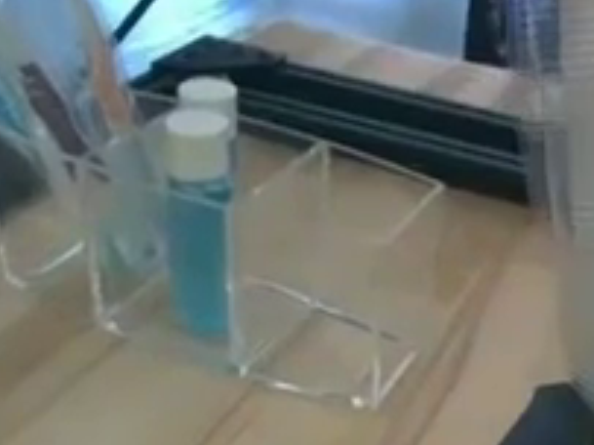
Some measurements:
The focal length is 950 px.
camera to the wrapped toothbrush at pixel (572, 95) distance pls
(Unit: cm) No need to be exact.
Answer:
10
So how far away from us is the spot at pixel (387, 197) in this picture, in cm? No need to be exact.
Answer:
52
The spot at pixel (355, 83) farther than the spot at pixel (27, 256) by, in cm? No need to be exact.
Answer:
16
